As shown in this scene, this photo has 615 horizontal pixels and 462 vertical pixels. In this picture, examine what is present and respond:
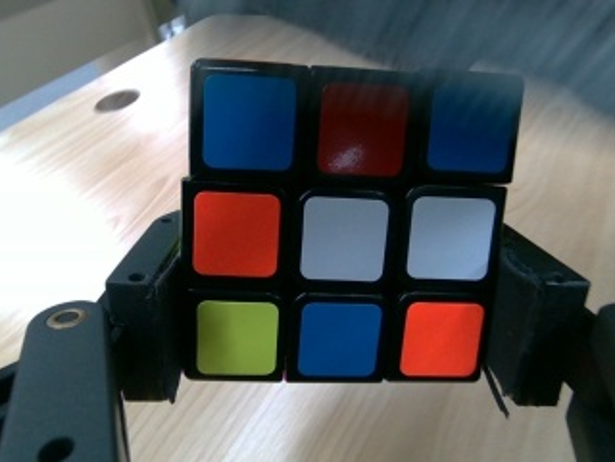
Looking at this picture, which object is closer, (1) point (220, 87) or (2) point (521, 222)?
(1) point (220, 87)

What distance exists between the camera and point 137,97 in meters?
0.426

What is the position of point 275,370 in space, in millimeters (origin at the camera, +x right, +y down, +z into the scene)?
(-7, 30, 88)

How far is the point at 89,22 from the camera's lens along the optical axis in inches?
57.26

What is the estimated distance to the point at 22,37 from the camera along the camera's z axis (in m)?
1.286

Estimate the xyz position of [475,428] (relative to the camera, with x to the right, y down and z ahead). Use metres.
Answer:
(0.063, 0.074, 0.160)

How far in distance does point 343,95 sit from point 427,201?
26mm

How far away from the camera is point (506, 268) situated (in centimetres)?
8.4

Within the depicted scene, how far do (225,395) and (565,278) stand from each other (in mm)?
146

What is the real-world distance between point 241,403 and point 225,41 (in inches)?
18.49

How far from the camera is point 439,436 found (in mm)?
159

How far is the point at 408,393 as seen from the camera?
172 millimetres

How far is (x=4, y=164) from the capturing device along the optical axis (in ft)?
1.166

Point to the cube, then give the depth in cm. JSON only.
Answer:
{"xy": [348, 222], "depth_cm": 8.3}

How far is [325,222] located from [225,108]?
0.029 meters

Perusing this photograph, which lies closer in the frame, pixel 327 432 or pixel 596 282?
pixel 327 432

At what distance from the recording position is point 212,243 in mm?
82

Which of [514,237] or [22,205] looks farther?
[22,205]
